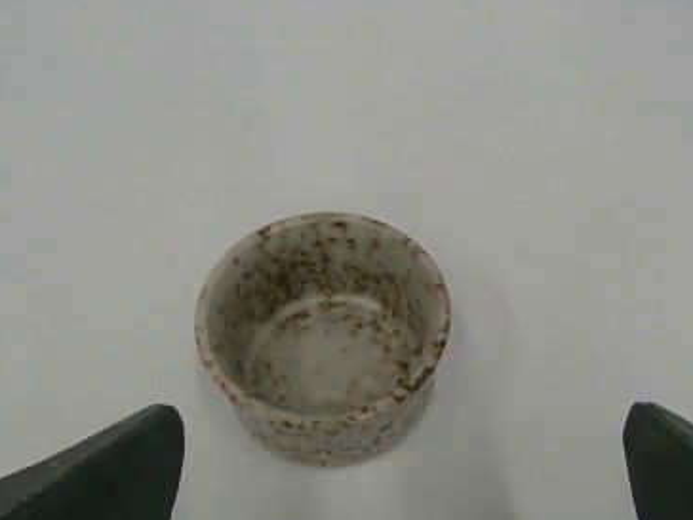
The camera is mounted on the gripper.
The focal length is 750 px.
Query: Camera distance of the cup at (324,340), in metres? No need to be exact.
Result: Approx. 0.25 m
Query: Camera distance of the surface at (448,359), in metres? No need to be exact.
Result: Approx. 0.25 m
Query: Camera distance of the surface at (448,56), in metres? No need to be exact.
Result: Approx. 0.34 m
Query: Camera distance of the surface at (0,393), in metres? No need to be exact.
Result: Approx. 0.25 m
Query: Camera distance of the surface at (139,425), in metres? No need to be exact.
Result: Approx. 0.13 m
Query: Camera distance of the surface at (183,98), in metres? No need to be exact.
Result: Approx. 0.33 m
